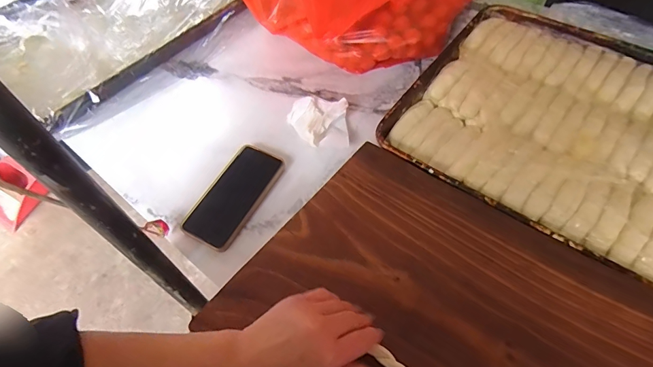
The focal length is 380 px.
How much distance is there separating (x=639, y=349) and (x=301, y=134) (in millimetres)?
480

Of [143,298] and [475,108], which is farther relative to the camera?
[143,298]

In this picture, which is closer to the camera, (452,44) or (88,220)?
(88,220)

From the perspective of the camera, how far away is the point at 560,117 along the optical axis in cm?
55.5

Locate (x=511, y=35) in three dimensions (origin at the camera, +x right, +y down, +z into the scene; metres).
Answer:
(0.320, -0.257, 0.659)

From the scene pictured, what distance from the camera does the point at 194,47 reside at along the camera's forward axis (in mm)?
736

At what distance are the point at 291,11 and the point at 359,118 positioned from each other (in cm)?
24.9

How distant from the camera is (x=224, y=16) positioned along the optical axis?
0.75 m

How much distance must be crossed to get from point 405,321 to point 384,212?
0.13 m

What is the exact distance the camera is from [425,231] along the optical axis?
45.7 cm

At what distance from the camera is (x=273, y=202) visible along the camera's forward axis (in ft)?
1.81

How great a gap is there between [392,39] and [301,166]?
277 millimetres

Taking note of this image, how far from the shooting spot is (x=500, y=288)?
1.367ft

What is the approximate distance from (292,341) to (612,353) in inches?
12.35

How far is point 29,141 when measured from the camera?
0.28 m

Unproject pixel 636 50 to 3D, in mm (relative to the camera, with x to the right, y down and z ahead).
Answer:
(500, -215, 616)

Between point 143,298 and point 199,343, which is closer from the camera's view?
point 199,343

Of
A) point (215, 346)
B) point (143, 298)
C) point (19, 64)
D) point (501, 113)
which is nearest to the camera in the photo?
point (215, 346)

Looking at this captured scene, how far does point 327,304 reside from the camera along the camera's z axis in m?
0.35

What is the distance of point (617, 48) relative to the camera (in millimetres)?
631

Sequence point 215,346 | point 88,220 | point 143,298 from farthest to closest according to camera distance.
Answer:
point 143,298 → point 88,220 → point 215,346

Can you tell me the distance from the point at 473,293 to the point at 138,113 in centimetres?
62.7

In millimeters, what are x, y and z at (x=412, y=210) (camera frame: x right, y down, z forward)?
(107, 33, 473)
